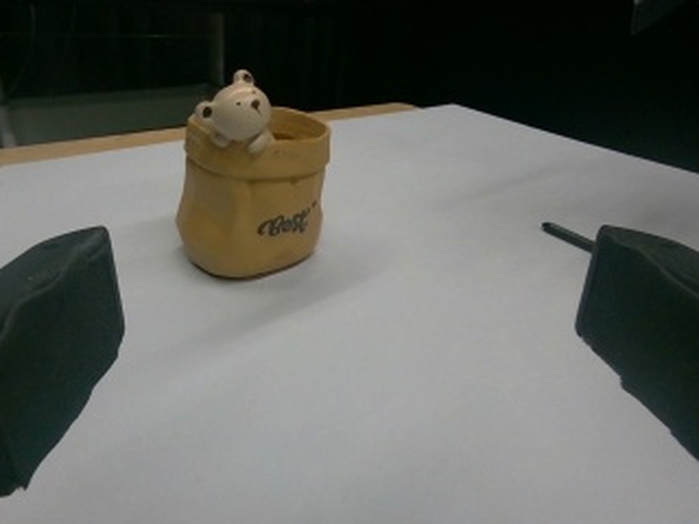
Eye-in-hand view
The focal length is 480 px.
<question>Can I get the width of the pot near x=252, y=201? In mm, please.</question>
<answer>73</answer>
